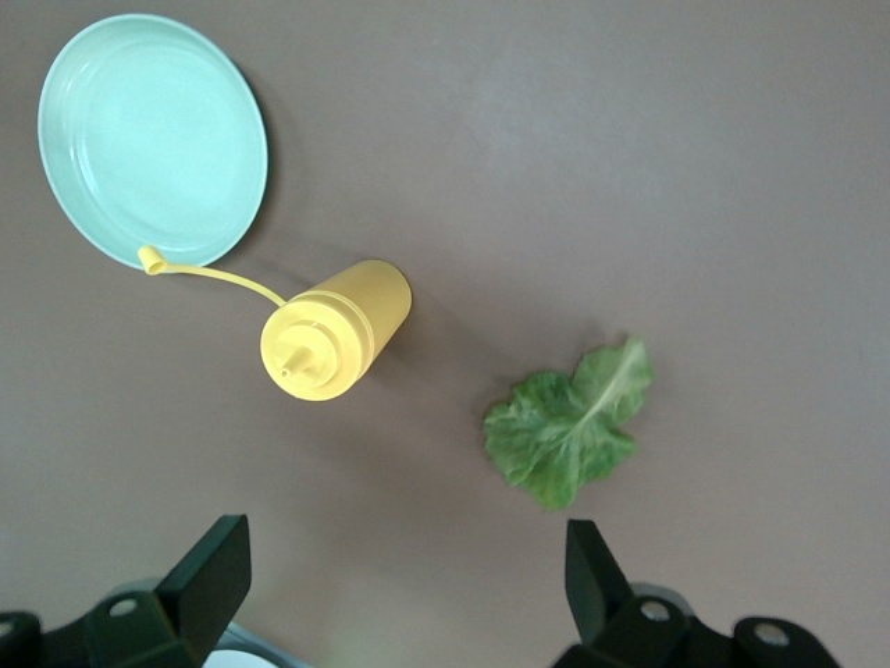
In the real world, how wide is the lettuce leaf near <554, 439>, in inches? Return JSON.
=> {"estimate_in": 4.2}
Whats the length of the lettuce leaf near <554, 439>
[inches] Return JSON.
=> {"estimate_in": 6.3}
Work out which of the yellow squeeze bottle near <323, 337> and the lettuce leaf near <554, 439> is closer to the camera. Return JSON.
=> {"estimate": "yellow squeeze bottle"}
